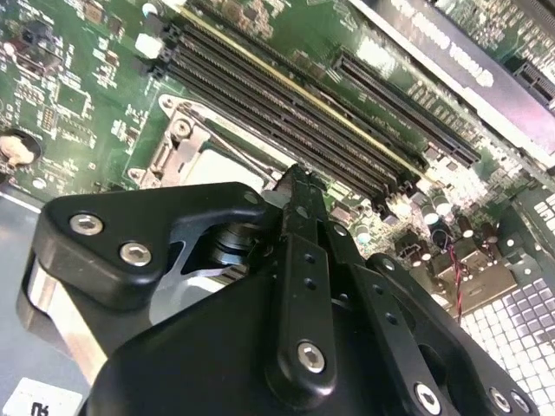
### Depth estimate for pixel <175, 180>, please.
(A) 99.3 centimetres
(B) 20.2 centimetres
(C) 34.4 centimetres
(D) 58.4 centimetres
(B) 20.2 centimetres

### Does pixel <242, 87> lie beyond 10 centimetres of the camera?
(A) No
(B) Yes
(B) Yes

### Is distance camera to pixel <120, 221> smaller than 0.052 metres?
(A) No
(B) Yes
(A) No

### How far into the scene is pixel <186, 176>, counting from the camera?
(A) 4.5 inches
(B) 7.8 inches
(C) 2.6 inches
(B) 7.8 inches

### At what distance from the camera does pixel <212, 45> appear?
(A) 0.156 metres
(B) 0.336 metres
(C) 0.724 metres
(A) 0.156 metres

